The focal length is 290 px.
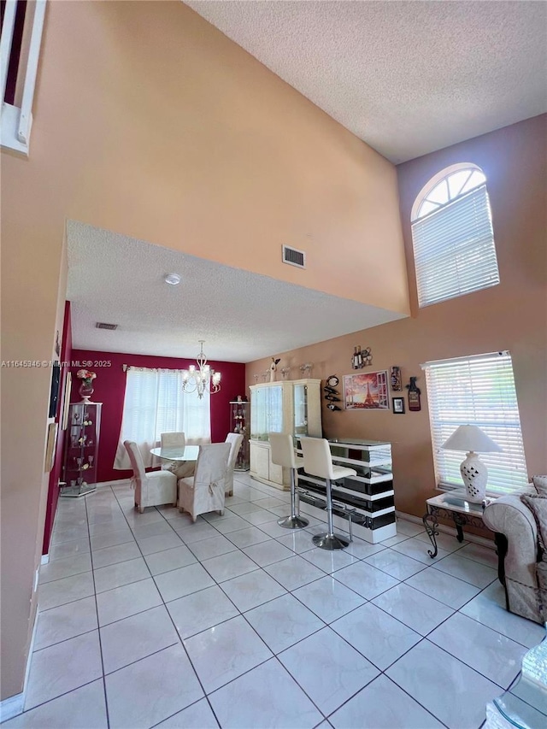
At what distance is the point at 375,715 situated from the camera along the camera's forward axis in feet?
4.65

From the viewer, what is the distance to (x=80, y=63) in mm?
1942

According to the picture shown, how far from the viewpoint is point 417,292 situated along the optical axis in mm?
3816

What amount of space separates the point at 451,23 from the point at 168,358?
20.1 ft

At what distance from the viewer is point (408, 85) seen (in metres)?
2.96

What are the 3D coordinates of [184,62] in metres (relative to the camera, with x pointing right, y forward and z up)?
(-0.76, 2.45, 2.55)

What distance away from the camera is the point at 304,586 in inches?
95.0

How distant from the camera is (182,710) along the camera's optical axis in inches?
56.8

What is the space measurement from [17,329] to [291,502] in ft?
10.9

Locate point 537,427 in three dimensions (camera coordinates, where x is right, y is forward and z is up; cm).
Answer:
(249, 273, -60)

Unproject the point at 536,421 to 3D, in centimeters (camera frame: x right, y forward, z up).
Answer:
(249, 274, -54)

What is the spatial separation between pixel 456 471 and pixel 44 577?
14.1 feet

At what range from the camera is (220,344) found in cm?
532

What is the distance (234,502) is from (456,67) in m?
5.76

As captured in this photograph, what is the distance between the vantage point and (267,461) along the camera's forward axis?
5.65 m

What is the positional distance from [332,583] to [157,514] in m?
2.71

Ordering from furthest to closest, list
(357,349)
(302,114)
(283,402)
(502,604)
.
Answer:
(283,402)
(357,349)
(302,114)
(502,604)

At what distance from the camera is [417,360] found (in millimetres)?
3744

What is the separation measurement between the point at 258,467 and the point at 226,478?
1.43m

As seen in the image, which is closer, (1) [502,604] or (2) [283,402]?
(1) [502,604]

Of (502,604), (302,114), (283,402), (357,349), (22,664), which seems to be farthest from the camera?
(283,402)

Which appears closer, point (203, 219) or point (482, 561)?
point (203, 219)

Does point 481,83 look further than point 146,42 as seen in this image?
Yes
